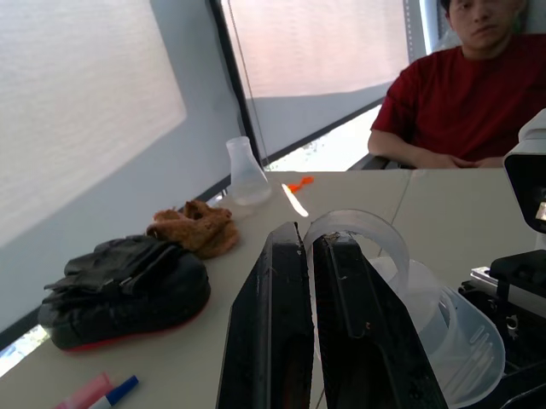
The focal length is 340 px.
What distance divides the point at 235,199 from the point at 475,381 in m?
0.635

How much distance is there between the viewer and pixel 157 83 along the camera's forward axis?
2.860 feet

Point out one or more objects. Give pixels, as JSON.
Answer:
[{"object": "clear plunger ring", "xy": [357, 227]}]

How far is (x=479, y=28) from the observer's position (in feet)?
2.985

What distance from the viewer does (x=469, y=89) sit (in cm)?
96.7

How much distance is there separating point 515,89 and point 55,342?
1161mm

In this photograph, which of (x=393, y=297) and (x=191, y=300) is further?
(x=191, y=300)

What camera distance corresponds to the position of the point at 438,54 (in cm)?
106.9

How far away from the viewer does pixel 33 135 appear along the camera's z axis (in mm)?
656

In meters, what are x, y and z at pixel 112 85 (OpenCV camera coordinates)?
(-0.375, -0.278, 0.779)

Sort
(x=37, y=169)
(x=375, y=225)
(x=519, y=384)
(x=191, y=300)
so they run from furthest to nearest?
1. (x=37, y=169)
2. (x=191, y=300)
3. (x=519, y=384)
4. (x=375, y=225)

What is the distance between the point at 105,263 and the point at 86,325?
92 mm

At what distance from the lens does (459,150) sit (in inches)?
38.07

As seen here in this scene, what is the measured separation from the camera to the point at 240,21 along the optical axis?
3.436 feet

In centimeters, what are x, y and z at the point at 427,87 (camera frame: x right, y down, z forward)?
(48.8, -37.0, 105.4)

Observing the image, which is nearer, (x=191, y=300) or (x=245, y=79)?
(x=191, y=300)

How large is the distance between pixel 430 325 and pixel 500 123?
1.014 metres

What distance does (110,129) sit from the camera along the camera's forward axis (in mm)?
779
